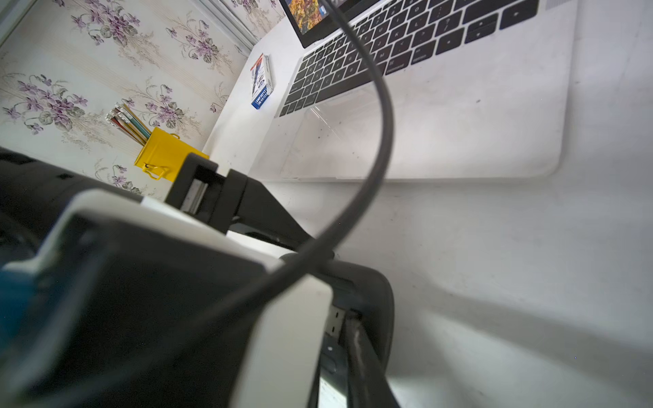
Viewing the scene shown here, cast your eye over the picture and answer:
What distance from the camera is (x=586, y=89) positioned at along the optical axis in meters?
0.099

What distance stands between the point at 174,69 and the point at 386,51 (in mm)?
695

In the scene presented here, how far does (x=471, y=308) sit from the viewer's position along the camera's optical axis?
9.9 centimetres

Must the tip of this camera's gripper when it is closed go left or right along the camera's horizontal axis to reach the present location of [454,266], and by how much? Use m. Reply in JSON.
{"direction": "right", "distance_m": 0.059}

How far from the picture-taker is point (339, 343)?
3.13 inches

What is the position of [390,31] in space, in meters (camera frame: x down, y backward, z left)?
(-0.149, -0.214, -0.057)

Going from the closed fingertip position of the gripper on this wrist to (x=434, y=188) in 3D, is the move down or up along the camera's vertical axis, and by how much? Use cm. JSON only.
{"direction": "up", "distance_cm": 5.8}

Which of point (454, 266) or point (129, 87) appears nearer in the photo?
point (454, 266)

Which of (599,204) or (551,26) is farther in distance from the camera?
(551,26)

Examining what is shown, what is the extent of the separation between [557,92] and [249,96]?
52.0 cm

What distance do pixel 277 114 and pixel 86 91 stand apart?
0.556 m

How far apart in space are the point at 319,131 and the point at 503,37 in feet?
0.493

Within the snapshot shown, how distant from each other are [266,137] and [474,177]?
279 mm

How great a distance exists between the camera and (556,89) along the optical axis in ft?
0.346

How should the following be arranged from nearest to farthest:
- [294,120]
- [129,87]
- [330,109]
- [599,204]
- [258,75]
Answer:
[599,204], [330,109], [294,120], [258,75], [129,87]

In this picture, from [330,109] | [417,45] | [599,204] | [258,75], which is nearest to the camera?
[599,204]

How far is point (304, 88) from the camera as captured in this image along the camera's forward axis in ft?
0.999

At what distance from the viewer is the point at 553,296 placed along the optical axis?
0.274 feet

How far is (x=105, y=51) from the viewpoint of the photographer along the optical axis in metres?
0.557

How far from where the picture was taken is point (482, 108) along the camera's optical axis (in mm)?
125

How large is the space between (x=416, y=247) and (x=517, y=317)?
4.8 centimetres

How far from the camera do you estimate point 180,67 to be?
25.76 inches

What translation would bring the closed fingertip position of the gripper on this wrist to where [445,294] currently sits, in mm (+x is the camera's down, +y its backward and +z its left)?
(-10, -12, -54)

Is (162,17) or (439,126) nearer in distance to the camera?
(439,126)

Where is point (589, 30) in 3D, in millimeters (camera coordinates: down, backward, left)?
(-75, -106, -121)

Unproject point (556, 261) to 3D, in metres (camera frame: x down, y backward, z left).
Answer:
(0.021, -0.086, -0.086)

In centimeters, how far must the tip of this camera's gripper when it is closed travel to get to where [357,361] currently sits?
3.5
